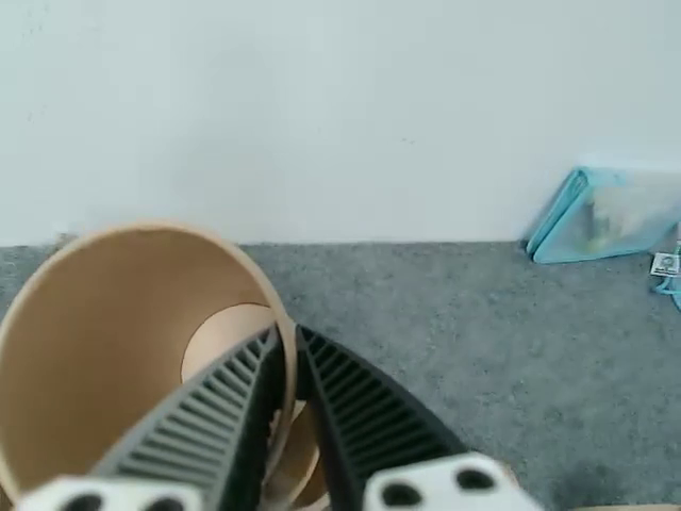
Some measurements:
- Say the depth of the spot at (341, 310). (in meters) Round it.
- Approximately 0.39 m
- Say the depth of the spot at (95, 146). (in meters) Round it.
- Approximately 0.37 m
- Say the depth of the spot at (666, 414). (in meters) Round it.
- Approximately 0.41 m
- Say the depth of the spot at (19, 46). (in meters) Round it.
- Approximately 0.30 m
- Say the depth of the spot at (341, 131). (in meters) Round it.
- Approximately 0.38 m
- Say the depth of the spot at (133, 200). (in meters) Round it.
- Approximately 0.41 m
